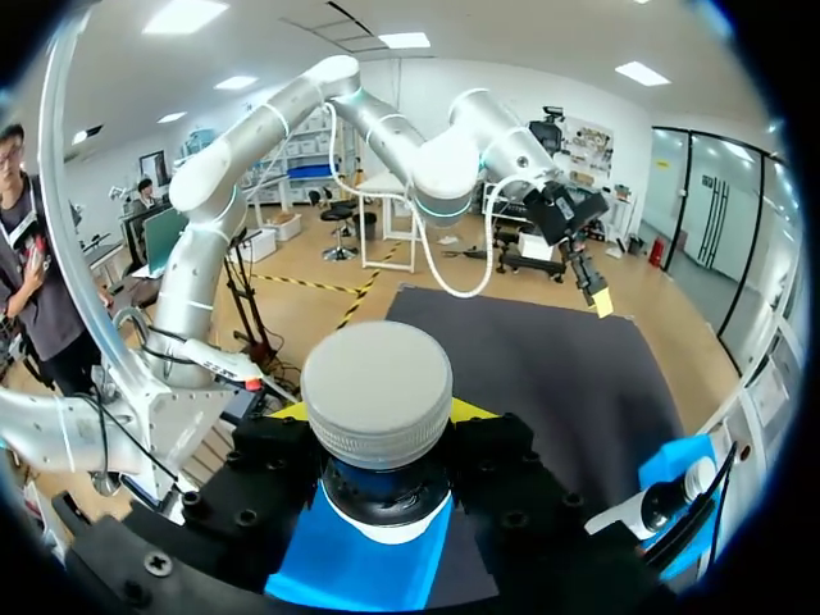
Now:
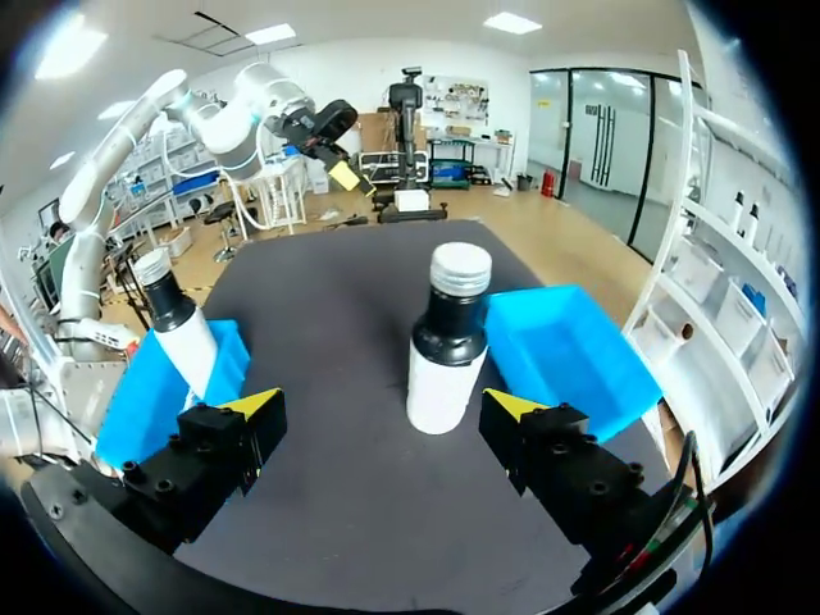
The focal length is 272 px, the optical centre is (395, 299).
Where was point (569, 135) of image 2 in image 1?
[684, 204]
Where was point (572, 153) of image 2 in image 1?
[683, 223]
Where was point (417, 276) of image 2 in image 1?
[595, 390]
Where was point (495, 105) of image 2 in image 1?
[617, 157]
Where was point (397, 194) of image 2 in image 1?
[522, 236]
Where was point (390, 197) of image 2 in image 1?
[511, 237]
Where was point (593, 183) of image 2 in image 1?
[699, 261]
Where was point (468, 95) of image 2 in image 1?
[594, 142]
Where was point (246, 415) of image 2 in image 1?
on the gripper
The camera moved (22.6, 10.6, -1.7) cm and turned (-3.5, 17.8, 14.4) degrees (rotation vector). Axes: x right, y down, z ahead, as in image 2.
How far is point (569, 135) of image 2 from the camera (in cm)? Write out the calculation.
Match in image 1: (684, 204)
Lens distortion: too large to triangulate
Depth by eye ~ 291.0 cm
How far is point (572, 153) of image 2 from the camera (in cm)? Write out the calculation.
Match in image 1: (683, 223)
Lens distortion: too large to triangulate
Depth by eye ~ 301.7 cm
